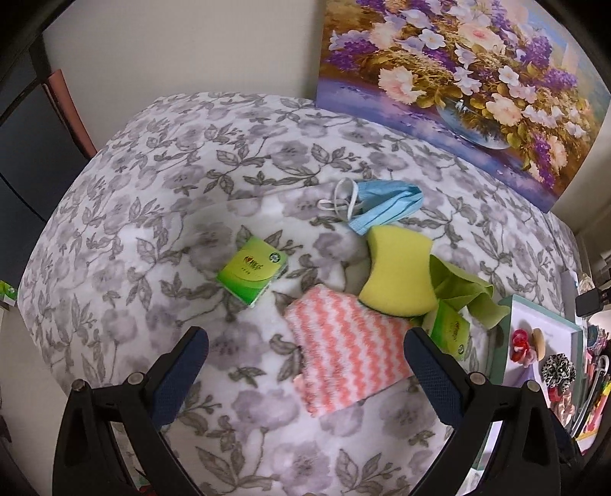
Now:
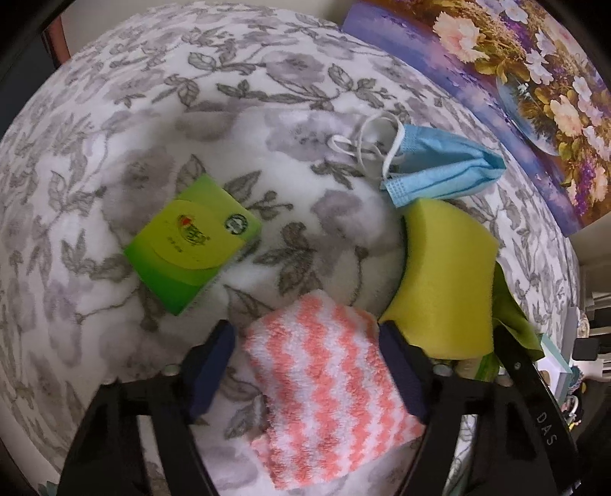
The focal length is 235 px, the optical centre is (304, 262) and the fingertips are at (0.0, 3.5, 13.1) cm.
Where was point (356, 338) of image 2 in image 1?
[343, 305]
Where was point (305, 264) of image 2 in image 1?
[313, 275]
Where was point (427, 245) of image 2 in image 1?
[378, 254]
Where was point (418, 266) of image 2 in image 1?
[374, 267]
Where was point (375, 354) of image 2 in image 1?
[357, 315]
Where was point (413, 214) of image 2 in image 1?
[370, 237]
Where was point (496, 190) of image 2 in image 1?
[445, 201]
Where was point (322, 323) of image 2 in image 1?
[322, 298]
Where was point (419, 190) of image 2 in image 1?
[370, 222]
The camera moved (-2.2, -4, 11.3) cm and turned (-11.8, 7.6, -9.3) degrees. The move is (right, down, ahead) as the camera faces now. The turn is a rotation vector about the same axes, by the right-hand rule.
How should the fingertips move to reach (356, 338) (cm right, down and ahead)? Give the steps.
In image 1: (343, 305)
Lens distortion: small
Without the rotation = (343, 305) rotated by (11.8, -7.6, 9.3) degrees = (308, 259)
Disparity in y = 259 - 338 = -79 px
Pixels from centre = 259 - 262 = -3 px
Depth = (focal length · move down - pixels from centre · move ahead) / disparity = (235 · (-4) - (-3) · 11.3) / (-79) = (-940 - (-33.9)) / (-79) = -906.1 / (-79) = 11.5 cm
Right of the camera ≈ 2.7 cm
Down from the camera ≈ 4.0 cm
Offset = (right, down, depth) - fingertips = (2.7, 4.0, 11.5) - (0.0, 3.5, 13.1) = (2.7, 0.5, -1.6) cm
Between the fingers? maybe
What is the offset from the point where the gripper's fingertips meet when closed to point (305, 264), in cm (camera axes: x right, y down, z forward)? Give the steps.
In image 1: (313, 275)
Lens distortion: small
Without the rotation = (313, 275) rotated by (11.8, -7.6, 9.3) degrees = (283, 225)
Disparity in y = 225 - 264 = -39 px
Pixels from centre = 225 - 262 = -37 px
Depth = (focal length · move down - pixels from centre · move ahead) / disparity = (235 · (-4) - (-37) · 11.3) / (-39) = (-940 - (-418.1)) / (-39) = -521.9 / (-39) = 13.4 cm
Right of the camera = (x - centre x) · depth / focal length = (305 - 304) · 13.4 / 235 = 0.1 cm
Down from the camera = (y - centre y) · depth / focal length = (264 - 262) · 13.4 / 235 = 0.1 cm
Offset = (right, down, depth) - fingertips = (0.1, 0.1, 13.4) - (0.0, 3.5, 13.1) = (0.1, -3.4, 0.3) cm
Between the fingers? no
